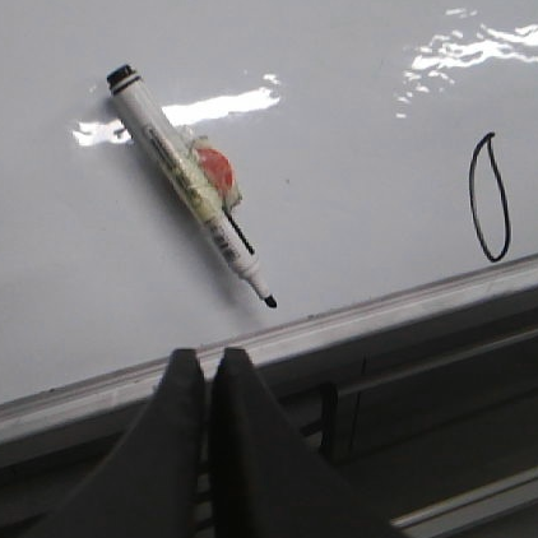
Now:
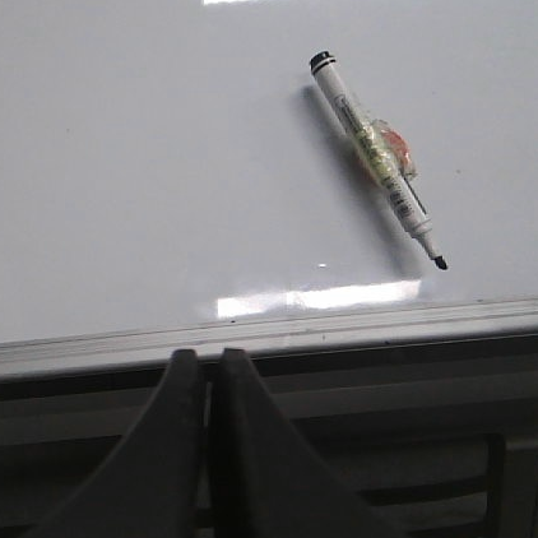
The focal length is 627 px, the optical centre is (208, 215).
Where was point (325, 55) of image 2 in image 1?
[127, 71]
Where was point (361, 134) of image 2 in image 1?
[176, 171]
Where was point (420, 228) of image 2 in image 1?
[247, 272]
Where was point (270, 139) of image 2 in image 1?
[71, 171]
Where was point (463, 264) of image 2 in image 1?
[294, 282]
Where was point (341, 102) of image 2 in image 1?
[149, 133]
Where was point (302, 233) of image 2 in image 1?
[121, 279]
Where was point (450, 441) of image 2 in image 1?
[288, 403]
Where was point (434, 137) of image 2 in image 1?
[260, 143]
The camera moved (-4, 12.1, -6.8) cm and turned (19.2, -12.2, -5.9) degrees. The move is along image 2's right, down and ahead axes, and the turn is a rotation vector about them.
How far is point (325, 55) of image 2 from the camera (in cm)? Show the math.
In image 1: (127, 71)
Lens distortion: small
Without the rotation = (127, 71) rotated by (-19.2, 12.2, 5.9) degrees = (266, 284)
Shift in y = 284 - 55 = 229 px
Pixels from centre = 284 - 215 = 69 px
Depth = (focal length * move down - pixels from centre * move ahead) / shift = (627 * 12.1 - 69 * (-6.8)) / 229 = (7586.7 - (-469.2)) / 229 = 8055.9 / 229 = 35.2 cm
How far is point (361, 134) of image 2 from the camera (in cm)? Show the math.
In image 1: (176, 171)
Lens distortion: small
Without the rotation = (176, 171) rotated by (-19.2, 12.2, 5.9) degrees = (306, 390)
Shift in y = 390 - 134 = 256 px
Pixels from centre = 390 - 215 = 175 px
Depth = (focal length * move down - pixels from centre * move ahead) / shift = (627 * 12.1 - 175 * (-6.8)) / 256 = (7586.7 - (-1190)) / 256 = 8776.7 / 256 = 34.3 cm
